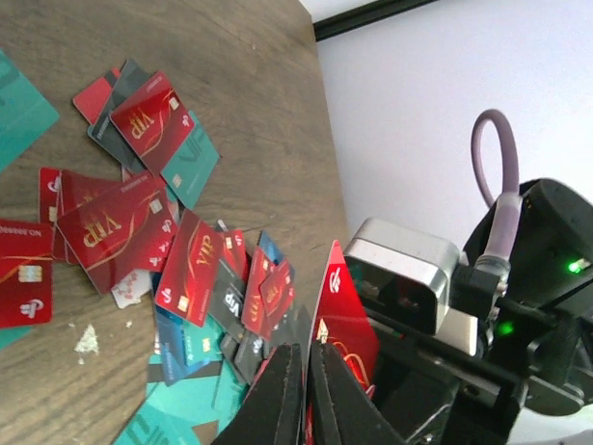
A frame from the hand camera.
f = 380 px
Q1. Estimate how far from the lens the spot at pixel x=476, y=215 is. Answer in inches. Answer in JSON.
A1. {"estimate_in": 29}

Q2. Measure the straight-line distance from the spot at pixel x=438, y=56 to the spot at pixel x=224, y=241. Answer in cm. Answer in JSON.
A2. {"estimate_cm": 63}

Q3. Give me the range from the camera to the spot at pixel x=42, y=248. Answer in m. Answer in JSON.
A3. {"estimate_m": 0.21}

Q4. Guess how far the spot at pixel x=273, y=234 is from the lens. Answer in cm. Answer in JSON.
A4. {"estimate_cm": 47}

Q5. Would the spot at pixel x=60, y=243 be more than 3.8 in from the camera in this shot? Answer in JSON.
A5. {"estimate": true}

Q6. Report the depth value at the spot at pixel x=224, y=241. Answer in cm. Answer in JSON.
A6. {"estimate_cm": 36}

